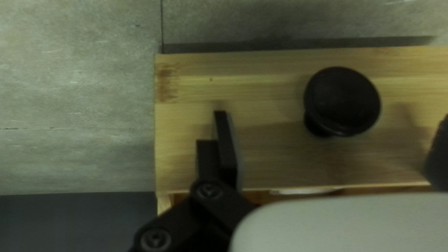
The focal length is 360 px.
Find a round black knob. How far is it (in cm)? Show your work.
Location: (343, 101)
Endpoints: (303, 102), (380, 101)
Span in the image = √((380 - 303)² + (102 - 101)²) = 77 px
Physical span ≈ 3.3 cm
Depth = focal length × physical span / span in the image = 360 × 3.3 / 77 = 15.4 cm
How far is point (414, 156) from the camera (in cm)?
16.4
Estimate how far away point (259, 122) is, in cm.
17.0
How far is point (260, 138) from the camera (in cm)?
16.7
